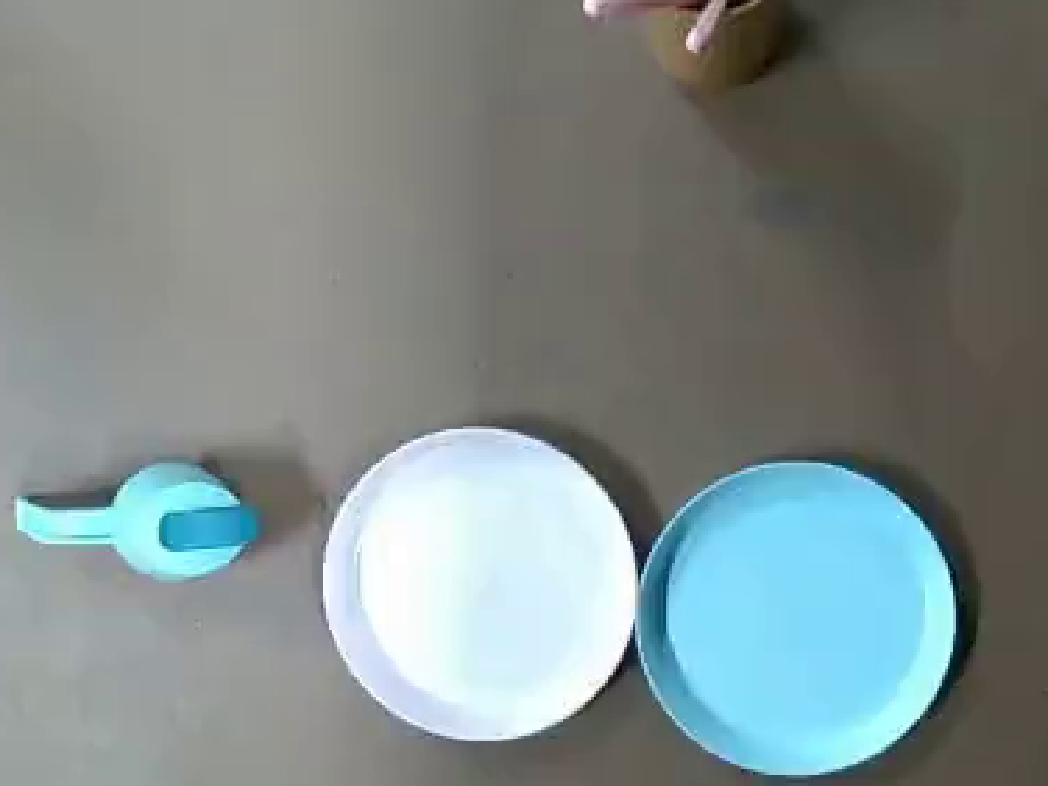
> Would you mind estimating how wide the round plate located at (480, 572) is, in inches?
7.1 in.
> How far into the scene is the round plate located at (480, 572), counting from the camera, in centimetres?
64.0 cm.
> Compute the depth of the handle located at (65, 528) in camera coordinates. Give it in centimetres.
59.6 cm.
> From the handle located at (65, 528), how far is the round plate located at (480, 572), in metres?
0.230 m.
